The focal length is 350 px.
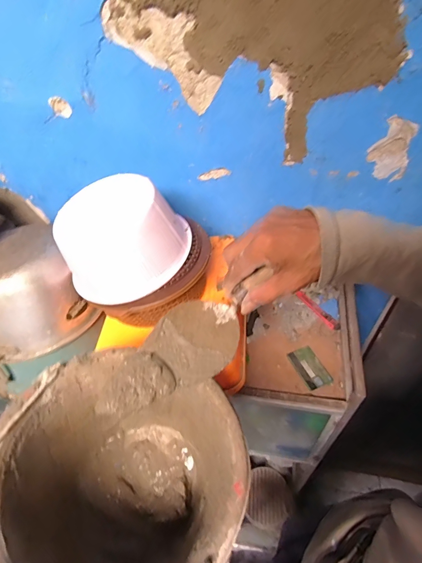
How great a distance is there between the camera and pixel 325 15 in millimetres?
458

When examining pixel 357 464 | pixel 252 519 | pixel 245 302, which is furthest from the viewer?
pixel 357 464

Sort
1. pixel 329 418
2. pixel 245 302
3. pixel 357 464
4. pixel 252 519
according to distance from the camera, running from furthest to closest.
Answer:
pixel 357 464
pixel 252 519
pixel 329 418
pixel 245 302

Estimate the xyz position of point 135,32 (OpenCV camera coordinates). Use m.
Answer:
(-0.111, -0.365, 0.514)

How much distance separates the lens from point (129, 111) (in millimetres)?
600

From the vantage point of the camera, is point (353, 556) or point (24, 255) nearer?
point (353, 556)

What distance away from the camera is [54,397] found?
1.301 ft

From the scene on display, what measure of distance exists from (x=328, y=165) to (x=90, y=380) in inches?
20.30

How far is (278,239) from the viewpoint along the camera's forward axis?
1.013 ft

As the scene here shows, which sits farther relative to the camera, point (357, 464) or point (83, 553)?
point (357, 464)

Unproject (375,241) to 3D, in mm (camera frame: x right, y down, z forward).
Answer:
(143, -35, 304)

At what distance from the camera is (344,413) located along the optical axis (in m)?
0.621

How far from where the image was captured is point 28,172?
741 mm

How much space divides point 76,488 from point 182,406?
0.163 metres

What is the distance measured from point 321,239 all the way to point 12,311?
0.492 metres

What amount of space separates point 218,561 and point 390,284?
296mm

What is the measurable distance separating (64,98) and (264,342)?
1.917 feet

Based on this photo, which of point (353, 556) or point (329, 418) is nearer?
point (353, 556)

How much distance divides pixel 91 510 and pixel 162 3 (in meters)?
0.666

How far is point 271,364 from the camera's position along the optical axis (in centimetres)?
68.9

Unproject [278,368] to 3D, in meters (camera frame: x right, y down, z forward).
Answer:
(0.131, 0.169, 0.679)

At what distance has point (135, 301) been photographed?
53.5 centimetres

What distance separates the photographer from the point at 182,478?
44.9 centimetres
